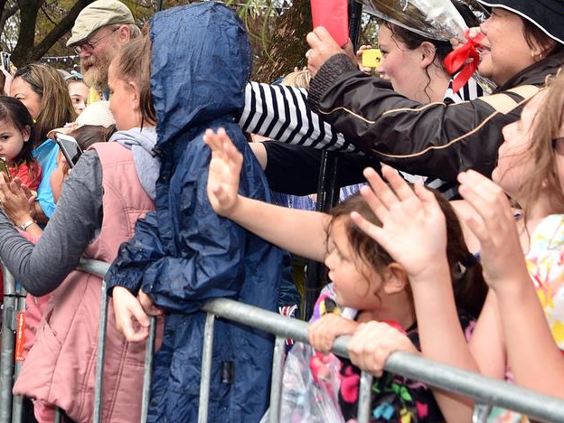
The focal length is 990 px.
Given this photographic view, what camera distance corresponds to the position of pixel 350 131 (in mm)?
2629

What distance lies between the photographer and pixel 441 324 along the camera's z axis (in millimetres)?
1896

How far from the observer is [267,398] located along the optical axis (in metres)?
2.49

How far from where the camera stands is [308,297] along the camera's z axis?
3045mm

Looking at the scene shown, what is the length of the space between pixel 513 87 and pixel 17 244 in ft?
5.27

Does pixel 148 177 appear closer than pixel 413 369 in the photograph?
No

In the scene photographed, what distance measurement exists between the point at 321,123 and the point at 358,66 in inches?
7.8

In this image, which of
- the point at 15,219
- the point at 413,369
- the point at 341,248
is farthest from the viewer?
the point at 15,219

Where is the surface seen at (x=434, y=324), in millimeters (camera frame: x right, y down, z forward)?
(289, 216, 1897)

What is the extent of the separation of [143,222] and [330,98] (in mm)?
605

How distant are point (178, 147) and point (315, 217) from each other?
1.35 ft

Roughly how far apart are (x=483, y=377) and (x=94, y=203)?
4.97ft

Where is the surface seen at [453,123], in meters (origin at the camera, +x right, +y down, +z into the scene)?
(0.43, -0.22, 2.53)

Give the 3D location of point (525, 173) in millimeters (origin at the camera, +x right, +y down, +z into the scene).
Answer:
(532, -83, 2216)

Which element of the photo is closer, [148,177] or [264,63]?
[148,177]

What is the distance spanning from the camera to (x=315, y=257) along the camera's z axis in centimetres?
257

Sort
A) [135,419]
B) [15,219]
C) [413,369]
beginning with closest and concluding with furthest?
[413,369] < [135,419] < [15,219]

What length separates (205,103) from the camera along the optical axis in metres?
2.58

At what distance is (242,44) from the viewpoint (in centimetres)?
264

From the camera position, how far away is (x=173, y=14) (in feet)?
8.71

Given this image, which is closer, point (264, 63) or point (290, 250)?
point (290, 250)

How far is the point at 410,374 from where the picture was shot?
5.97 feet

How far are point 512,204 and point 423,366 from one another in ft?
3.05
